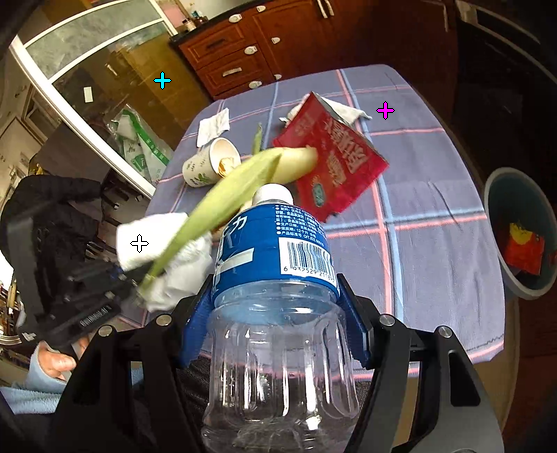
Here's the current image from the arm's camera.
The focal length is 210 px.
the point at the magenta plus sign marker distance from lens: 29.6 centimetres
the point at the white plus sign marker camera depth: 17.5 centimetres
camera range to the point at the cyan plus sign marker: 79.1 centimetres
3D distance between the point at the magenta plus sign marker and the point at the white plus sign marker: 40.1 centimetres
